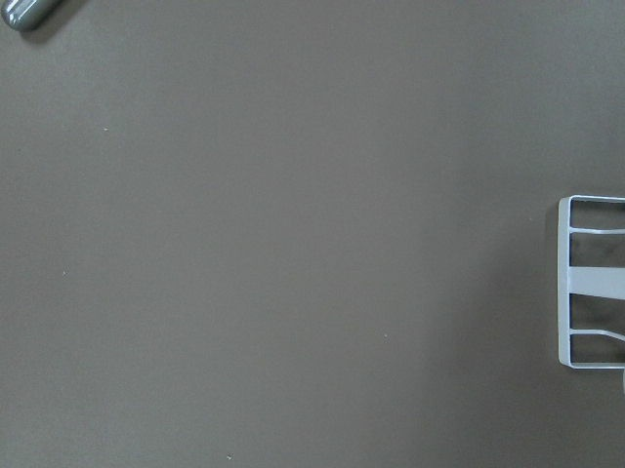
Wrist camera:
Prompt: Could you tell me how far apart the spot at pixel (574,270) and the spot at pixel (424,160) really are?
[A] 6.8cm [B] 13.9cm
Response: B

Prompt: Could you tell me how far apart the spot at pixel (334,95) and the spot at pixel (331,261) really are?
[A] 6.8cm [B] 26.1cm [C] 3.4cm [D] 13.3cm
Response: D

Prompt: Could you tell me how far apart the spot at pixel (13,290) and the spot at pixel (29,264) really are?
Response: 2.3cm

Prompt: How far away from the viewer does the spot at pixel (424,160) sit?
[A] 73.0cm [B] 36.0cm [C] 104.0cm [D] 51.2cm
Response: B

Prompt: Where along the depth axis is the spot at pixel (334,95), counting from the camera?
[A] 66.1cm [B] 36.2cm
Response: B

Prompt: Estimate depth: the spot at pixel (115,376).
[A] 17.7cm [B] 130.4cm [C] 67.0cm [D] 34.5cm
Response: D

